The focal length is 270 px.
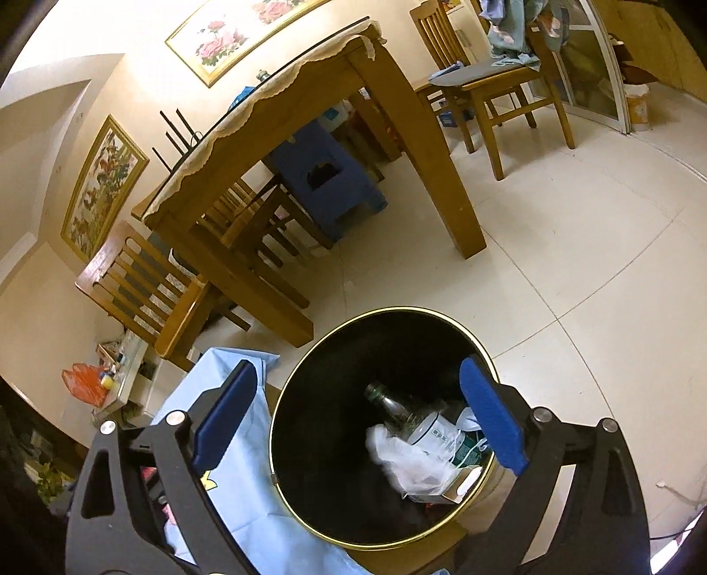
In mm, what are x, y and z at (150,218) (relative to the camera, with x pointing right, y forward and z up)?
(-635, 640, 202)

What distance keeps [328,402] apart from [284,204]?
45.58 inches

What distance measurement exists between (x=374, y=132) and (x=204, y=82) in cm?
147.3

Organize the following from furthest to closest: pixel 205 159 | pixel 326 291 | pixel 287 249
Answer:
1. pixel 287 249
2. pixel 326 291
3. pixel 205 159

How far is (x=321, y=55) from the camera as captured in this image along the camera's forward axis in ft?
1.469

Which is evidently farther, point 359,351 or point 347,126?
point 347,126

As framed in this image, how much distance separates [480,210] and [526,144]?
1.851 ft

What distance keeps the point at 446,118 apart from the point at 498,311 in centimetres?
159.2

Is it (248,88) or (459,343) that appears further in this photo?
(248,88)

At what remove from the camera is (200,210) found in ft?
2.210

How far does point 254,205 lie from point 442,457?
1.369 m

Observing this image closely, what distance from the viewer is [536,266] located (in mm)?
689

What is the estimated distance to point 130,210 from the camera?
2.005 metres

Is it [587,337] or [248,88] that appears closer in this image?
[587,337]

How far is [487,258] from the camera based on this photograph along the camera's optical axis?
824mm

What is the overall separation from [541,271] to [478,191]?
53.5 centimetres

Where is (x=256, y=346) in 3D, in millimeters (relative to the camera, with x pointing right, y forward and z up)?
(-509, 1282, -312)

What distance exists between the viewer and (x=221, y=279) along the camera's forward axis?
827 millimetres

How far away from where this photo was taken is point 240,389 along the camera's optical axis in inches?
3.69

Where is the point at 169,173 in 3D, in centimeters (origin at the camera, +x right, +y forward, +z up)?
(-171.6, 189.1, 100.8)

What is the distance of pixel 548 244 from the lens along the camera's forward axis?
0.699 metres

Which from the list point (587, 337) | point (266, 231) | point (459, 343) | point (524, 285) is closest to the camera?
point (459, 343)

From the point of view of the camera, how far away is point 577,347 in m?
0.482
